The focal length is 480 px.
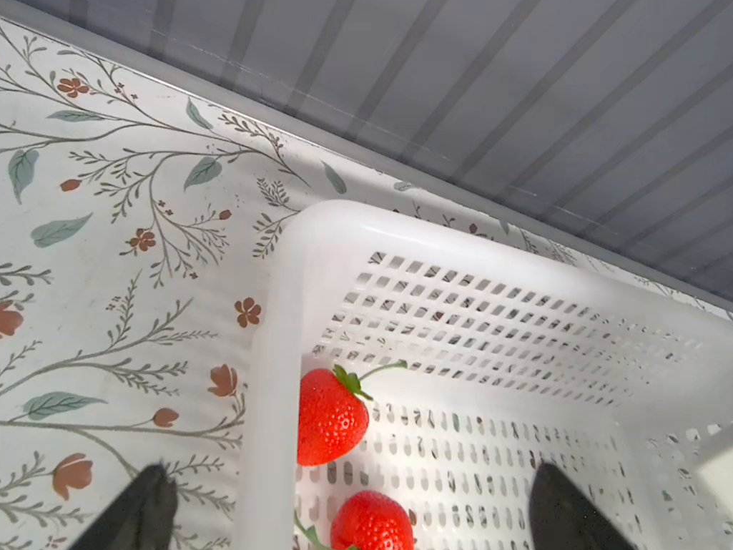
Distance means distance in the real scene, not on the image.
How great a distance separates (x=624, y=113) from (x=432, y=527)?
330 millimetres

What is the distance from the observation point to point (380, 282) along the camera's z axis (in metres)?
0.239

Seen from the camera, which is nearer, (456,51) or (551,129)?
(456,51)

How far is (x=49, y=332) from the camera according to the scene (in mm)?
227

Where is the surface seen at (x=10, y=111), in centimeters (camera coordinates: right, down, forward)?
(-20.4, -8.8, 25.9)

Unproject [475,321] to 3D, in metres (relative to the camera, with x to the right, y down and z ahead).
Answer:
(0.060, 0.023, 0.275)

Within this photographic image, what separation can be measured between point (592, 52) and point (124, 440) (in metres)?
0.379

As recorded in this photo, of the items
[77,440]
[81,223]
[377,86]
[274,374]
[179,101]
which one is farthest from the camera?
[377,86]

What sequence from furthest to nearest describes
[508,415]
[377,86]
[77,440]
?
[377,86] → [508,415] → [77,440]

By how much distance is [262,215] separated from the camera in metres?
0.315

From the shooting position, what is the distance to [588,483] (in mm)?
352

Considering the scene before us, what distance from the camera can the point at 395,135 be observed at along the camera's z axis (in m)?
0.418

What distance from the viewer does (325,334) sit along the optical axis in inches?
10.51

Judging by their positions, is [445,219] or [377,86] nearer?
[377,86]

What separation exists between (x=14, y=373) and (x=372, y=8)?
29.1 centimetres

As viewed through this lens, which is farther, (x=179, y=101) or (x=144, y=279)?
(x=179, y=101)

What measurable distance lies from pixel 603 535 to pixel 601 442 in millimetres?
332

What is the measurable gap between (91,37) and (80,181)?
12.6cm

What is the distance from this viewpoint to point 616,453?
377 millimetres

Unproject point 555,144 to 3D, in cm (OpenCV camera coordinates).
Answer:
(16.7, -11.0, 42.5)

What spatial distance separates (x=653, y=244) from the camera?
544mm

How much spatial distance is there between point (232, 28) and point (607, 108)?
30.5 cm

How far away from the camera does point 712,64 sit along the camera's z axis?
0.358 m
